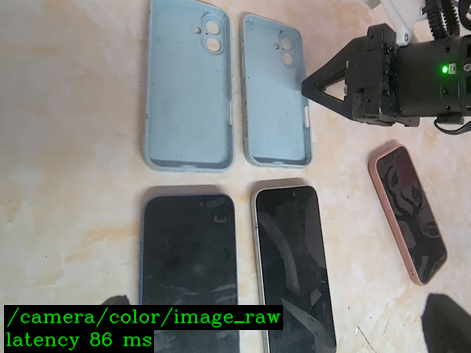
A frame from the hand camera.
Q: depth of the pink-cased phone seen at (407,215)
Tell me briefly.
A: Close to 0.372m.
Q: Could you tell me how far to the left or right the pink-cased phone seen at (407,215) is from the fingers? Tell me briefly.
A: My estimate is 0.162m right.
